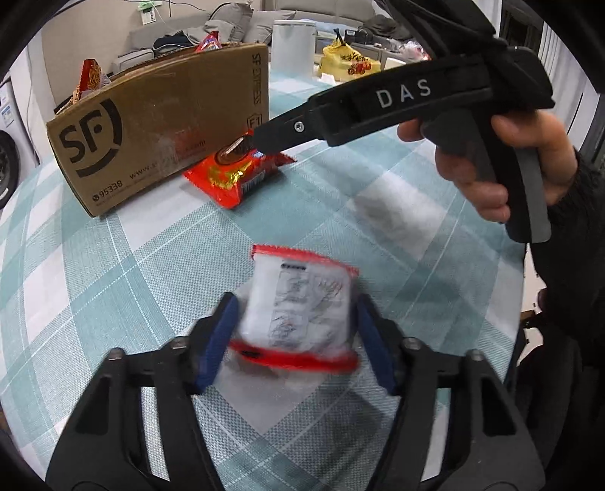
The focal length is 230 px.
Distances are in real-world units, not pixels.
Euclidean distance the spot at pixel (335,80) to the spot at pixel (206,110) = 34.9in.
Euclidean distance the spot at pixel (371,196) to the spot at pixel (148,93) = 9.1in.
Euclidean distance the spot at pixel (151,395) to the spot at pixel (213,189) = 6.7in.
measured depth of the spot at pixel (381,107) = 2.4in.
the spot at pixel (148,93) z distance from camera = 5.4in.
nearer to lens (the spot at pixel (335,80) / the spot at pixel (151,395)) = The spot at pixel (151,395).
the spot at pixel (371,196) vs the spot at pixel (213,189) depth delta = 1.5in.
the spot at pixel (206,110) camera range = 7.5in.
